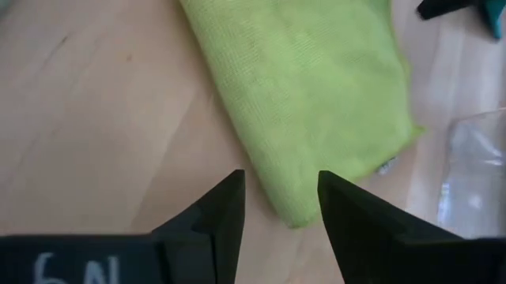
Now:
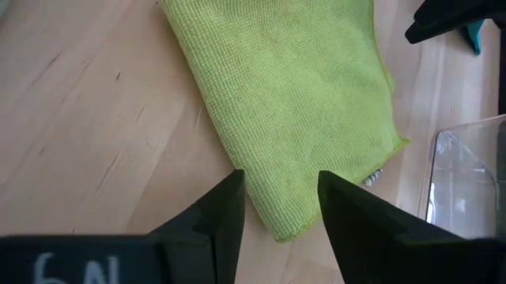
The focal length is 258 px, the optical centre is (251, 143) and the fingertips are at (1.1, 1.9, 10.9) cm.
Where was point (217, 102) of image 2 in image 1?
[229, 84]
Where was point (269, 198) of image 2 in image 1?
[281, 184]
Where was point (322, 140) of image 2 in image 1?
[336, 127]
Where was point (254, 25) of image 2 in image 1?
[268, 5]
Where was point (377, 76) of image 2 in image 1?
[392, 60]
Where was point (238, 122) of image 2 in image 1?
[251, 105]
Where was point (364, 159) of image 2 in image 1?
[377, 147]
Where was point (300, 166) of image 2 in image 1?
[313, 153]
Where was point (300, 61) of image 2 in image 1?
[314, 44]
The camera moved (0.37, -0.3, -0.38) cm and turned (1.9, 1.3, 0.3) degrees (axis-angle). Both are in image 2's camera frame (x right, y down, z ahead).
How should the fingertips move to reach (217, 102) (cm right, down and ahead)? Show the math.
Same point in image 1: (229, 84)
Lens distortion: small
With the camera's turn undone = (229, 84) rotated by (-1.9, -1.3, -0.3) degrees = (223, 93)
Parallax in y = 93 - 102 = -9 px, too small to triangulate
Depth ≈ 13.1 cm
Right of the camera = (x - centre x) × depth / focal length = (217 - 251) × 13.1 / 258 = -1.7 cm
Down from the camera = (y - centre y) × depth / focal length = (102 - 143) × 13.1 / 258 = -2.1 cm
From the fingertips = (right, down, depth) - fingertips = (-1.7, -2.1, 13.1) - (1.1, 1.9, 10.9) = (-2.8, -4.0, 2.2) cm
Would closing now pinch that exact spot? no
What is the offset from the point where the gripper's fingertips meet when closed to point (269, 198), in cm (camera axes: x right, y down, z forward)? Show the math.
Same point in image 1: (281, 184)
Lens distortion: small
With the camera's turn undone = (281, 184) rotated by (-1.9, -1.3, -0.3) degrees = (275, 193)
Parallax in x = 275 - 269 = 6 px, too small to triangulate
Depth ≈ 13.5 cm
Right of the camera = (x - centre x) × depth / focal length = (269 - 251) × 13.5 / 258 = 0.9 cm
Down from the camera = (y - centre y) × depth / focal length = (198 - 143) × 13.5 / 258 = 2.9 cm
From the fingertips = (right, down, depth) - fingertips = (0.9, 2.9, 13.5) - (1.1, 1.9, 10.9) = (-0.2, 1.0, 2.6) cm
Would closing now pinch that exact spot? no
